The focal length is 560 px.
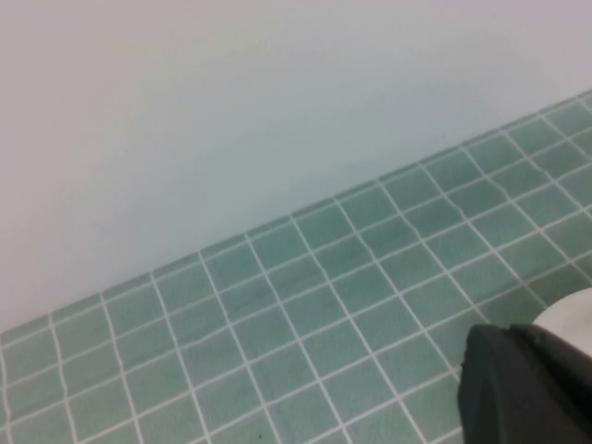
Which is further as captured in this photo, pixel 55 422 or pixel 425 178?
pixel 425 178

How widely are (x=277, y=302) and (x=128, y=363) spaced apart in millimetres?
142

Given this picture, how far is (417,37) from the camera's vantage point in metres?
0.48

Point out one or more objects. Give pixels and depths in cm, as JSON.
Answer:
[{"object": "white plate", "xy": [573, 315], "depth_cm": 45.0}]

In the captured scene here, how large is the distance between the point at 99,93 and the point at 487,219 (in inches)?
14.52

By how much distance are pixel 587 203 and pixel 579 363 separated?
0.51 metres

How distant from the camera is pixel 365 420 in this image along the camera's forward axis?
17.20 inches

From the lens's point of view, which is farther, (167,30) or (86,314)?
(86,314)

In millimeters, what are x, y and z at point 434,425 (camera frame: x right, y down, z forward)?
(109, 148, 427)

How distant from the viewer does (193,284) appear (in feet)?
1.78

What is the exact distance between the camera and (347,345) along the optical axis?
0.48 m

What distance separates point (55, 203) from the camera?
446 millimetres

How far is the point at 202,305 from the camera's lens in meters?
0.53

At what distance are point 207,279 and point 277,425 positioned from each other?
0.535 feet

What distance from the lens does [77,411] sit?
18.60 inches

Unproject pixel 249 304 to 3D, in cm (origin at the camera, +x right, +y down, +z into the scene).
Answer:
(-3.7, 7.0, 52.1)

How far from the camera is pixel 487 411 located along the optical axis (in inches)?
3.86

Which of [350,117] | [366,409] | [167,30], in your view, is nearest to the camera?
[167,30]
